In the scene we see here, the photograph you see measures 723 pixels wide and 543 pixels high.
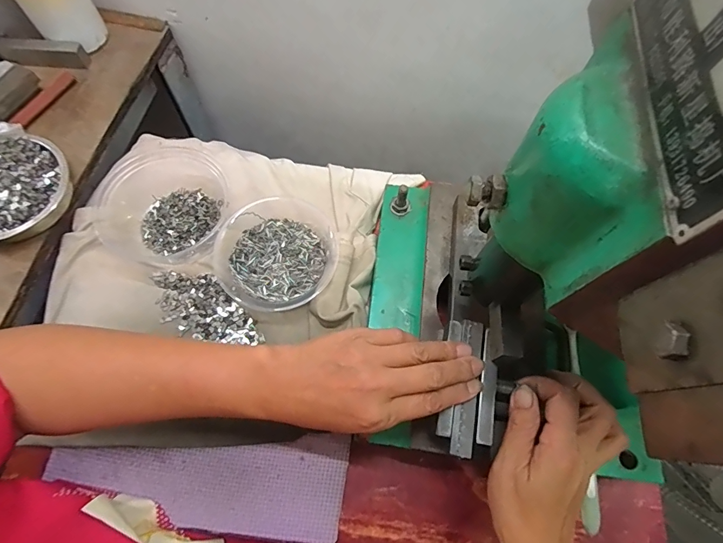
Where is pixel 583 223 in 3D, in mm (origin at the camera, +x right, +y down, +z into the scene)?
(91, -20, 161)

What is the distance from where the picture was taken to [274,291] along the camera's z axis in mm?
397

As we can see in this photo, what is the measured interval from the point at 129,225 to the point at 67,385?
24.3 centimetres

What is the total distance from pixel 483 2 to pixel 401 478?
495 mm

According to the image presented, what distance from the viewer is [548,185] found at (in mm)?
162

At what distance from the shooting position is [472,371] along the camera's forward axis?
283 mm

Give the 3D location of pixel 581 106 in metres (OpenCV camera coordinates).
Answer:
(0.084, -0.063, 0.149)

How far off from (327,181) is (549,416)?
1.139ft

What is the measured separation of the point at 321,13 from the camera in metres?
0.477

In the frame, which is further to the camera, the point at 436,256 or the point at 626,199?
the point at 436,256

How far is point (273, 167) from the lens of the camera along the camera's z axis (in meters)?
0.488

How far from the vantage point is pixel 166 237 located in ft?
1.454

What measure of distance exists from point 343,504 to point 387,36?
52.2 centimetres

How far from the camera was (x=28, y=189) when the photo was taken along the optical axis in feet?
1.357

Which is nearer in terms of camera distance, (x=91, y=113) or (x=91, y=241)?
(x=91, y=241)

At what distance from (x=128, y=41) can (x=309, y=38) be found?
248 millimetres

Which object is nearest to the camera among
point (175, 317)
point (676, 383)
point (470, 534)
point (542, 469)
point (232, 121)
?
point (676, 383)

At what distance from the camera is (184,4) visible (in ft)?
1.666

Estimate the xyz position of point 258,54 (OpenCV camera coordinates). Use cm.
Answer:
(-14.6, -30.7, 55.4)

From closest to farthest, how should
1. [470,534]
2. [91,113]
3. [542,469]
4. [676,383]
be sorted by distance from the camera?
[676,383] < [542,469] < [470,534] < [91,113]

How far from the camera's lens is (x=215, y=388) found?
0.275m

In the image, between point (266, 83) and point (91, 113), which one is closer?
point (91, 113)

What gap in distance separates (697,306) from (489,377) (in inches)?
7.36
